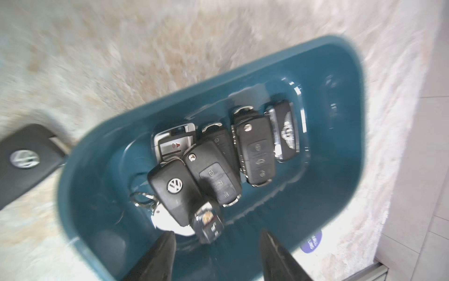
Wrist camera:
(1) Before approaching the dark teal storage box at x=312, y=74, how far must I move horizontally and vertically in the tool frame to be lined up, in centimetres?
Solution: 9.8 to the right, 7.8 up
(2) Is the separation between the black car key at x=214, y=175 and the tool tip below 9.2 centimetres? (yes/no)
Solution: Yes
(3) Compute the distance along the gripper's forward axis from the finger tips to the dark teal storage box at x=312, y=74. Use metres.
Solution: 0.116
